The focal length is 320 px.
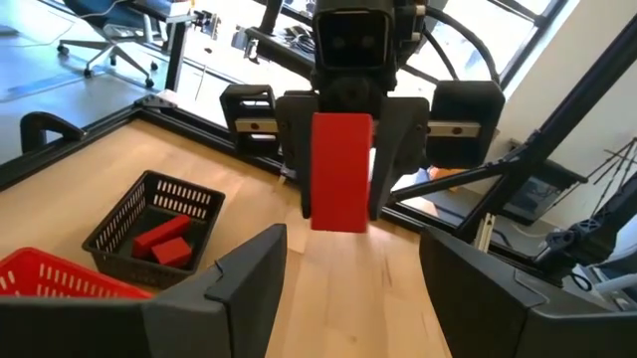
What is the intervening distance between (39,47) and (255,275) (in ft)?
11.603

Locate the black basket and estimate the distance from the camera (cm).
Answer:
(117, 221), 38.5 cm

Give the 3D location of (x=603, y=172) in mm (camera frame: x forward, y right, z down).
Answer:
(3048, 2704, -91)

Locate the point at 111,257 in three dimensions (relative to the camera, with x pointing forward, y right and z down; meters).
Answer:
(0.328, -0.215, 0.077)

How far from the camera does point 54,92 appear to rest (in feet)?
7.029

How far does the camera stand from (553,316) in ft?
0.166

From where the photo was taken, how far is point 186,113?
69.5 cm

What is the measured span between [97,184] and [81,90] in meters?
2.385

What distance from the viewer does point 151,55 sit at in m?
3.011

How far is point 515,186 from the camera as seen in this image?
0.630 m

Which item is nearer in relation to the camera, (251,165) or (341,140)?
(341,140)

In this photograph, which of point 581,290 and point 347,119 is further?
point 581,290

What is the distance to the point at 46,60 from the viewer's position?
2439 mm

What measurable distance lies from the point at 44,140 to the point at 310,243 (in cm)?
44.5

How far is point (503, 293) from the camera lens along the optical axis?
6.2cm

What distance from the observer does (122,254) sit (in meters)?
0.384

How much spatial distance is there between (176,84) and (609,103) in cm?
349.2

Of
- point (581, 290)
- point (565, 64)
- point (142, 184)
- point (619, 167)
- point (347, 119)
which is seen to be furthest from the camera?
point (619, 167)

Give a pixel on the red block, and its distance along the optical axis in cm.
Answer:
(341, 170), 17.2 cm
